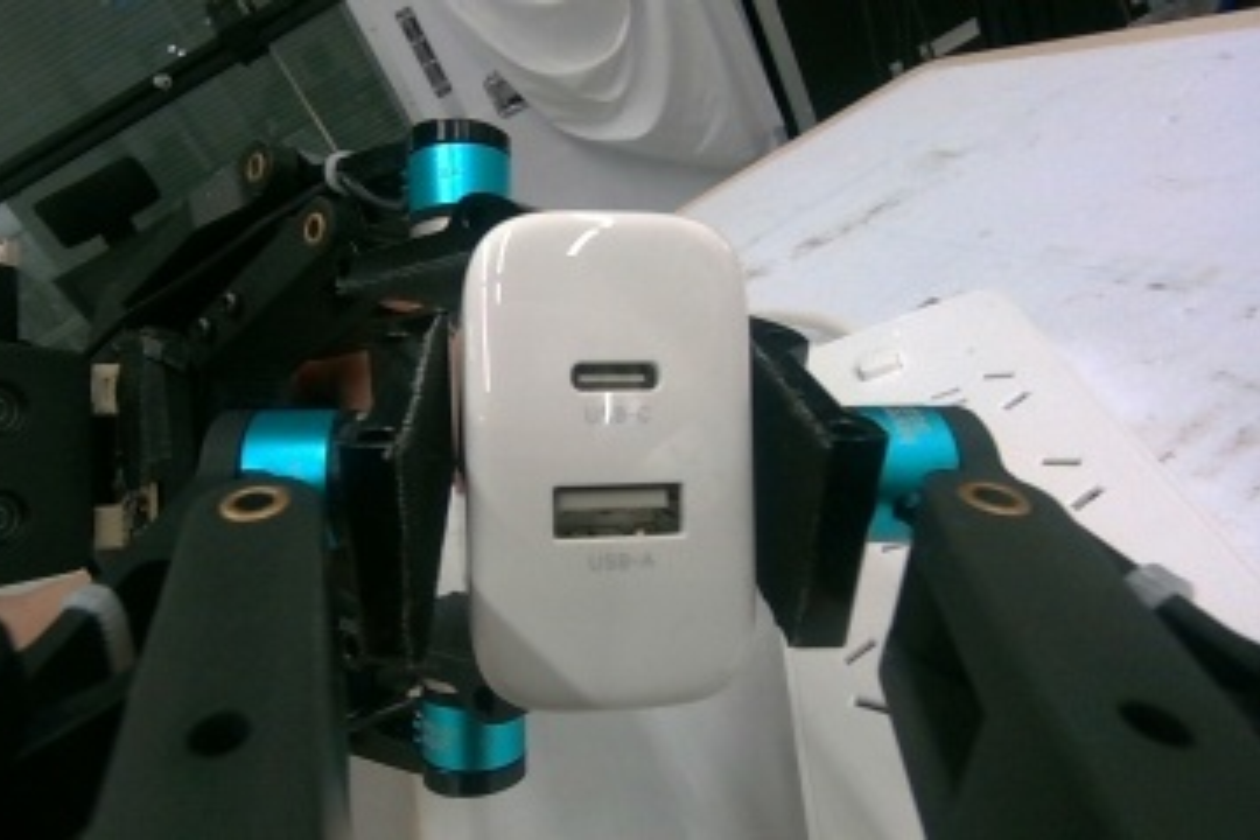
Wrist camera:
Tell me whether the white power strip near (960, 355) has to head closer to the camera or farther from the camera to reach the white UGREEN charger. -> Closer
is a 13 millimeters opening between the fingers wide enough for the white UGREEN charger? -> No
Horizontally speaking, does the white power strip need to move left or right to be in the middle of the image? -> Left
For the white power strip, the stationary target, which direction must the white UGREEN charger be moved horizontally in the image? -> Right
